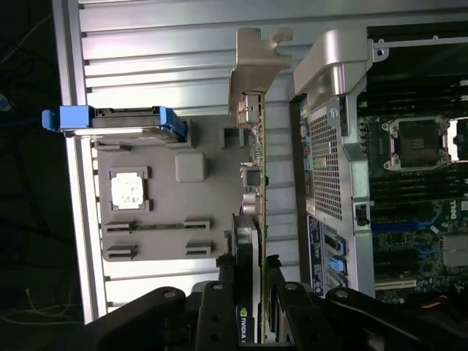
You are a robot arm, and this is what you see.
Query: The CPU socket at (x=418, y=139) — depth in inches? Roughly is fine.
Result: About 16 inches
Query: width check, the CPU socket at (x=418, y=139) vs 6.7 inches: is it wider
Answer yes or no.
Result: No
